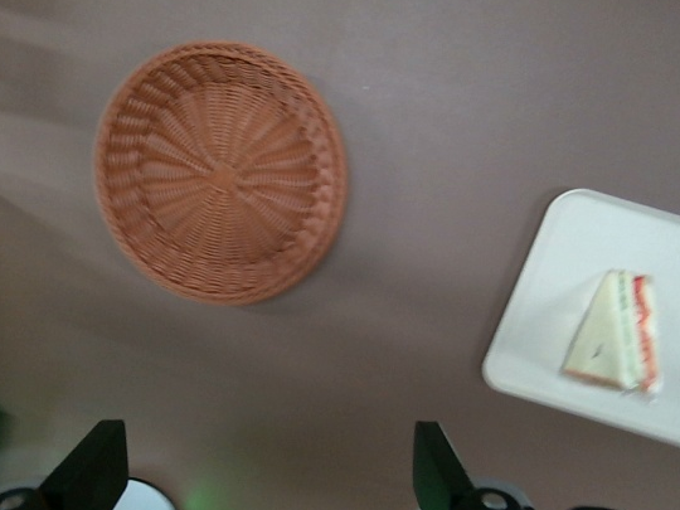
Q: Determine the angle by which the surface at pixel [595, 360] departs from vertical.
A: Approx. 83°.
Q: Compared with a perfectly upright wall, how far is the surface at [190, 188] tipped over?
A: Approx. 88°.
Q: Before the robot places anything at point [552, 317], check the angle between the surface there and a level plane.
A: Approx. 0°.
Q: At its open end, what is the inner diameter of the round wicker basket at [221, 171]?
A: Approx. 276 mm.
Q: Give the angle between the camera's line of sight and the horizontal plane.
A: Approx. 77°.
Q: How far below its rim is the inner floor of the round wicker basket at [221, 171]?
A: Approx. 44 mm.
